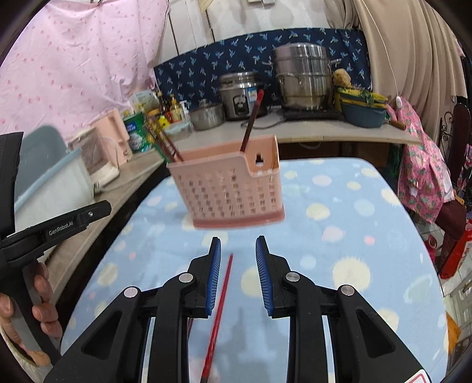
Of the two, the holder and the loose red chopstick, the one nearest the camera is the loose red chopstick.
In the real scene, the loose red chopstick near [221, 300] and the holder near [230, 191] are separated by seventeen centimetres, point to point.
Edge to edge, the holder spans eighteen centimetres.
